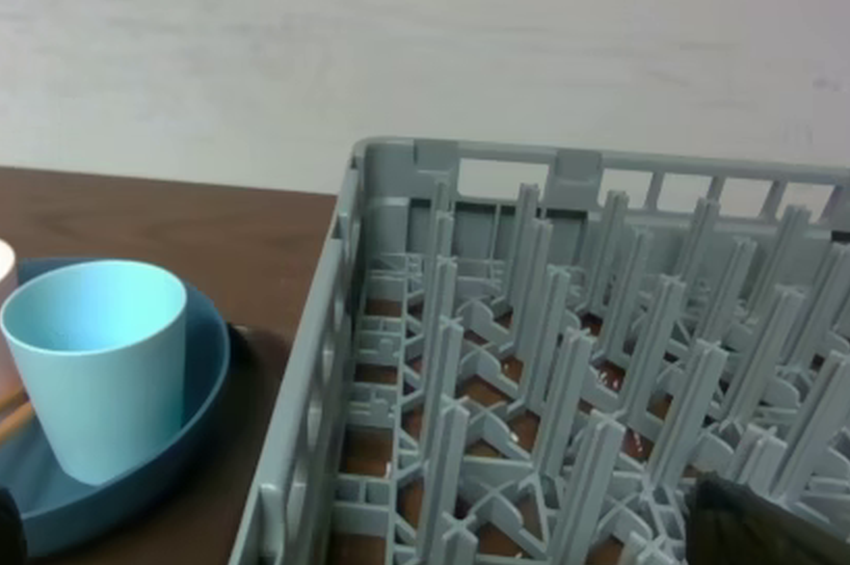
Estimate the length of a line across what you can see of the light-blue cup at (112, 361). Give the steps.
Real span ~ 6.6 cm
Edge pixels: (29, 397), (184, 332)
Apparent span = sqrt((184 - 29)**2 + (397 - 332)**2) = 168 px
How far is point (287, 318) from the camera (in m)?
0.44
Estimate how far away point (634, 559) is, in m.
0.19
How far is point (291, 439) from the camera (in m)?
0.21
